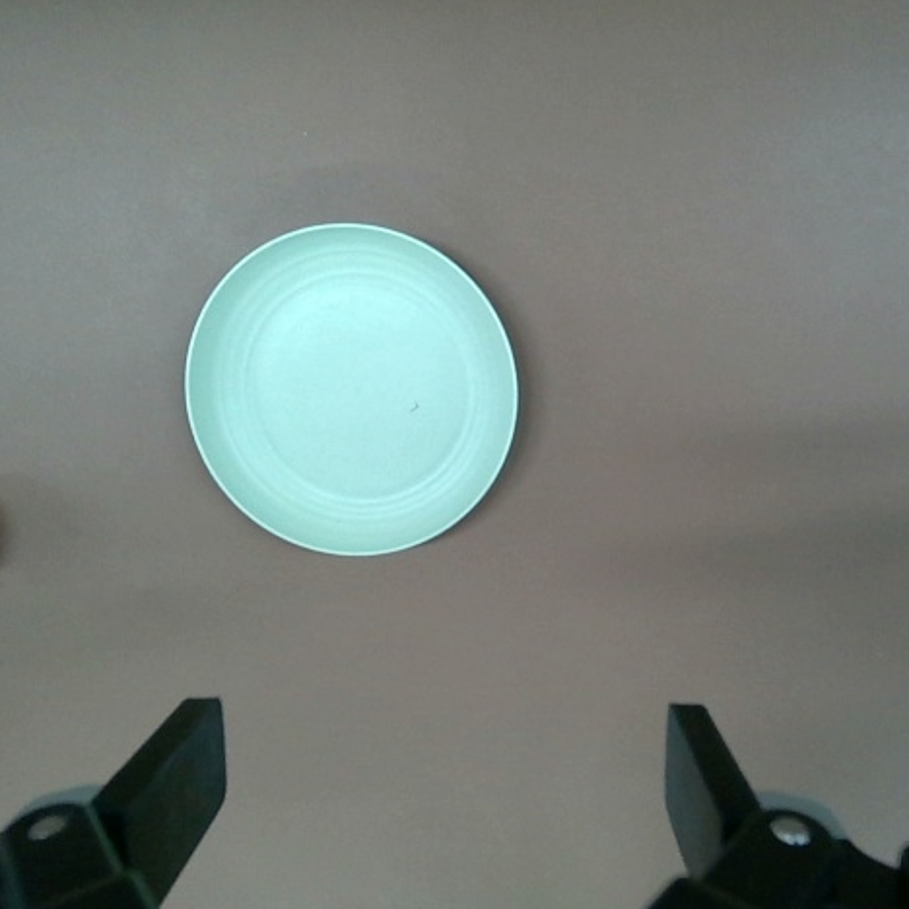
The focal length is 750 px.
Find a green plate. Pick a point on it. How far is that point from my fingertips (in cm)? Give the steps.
Where the fingertips would meet: at (452, 719), depth ~ 16.4 cm
Green plate: at (352, 385), depth ~ 53.0 cm
Ahead = object depth - fingertip depth = 53.0 - 16.4 = 36.6 cm
Right of the fingertips ~ -9.5 cm
Down from the fingertips ~ -10.2 cm
Straight-line distance = sqrt(ahead**2 + right**2 + down**2) = sqrt(36.6**2 + (-9.5)**2 + (-10.2)**2) = 39.2 cm
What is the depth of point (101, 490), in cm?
55.3
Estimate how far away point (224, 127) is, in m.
0.51
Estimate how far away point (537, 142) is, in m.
0.50
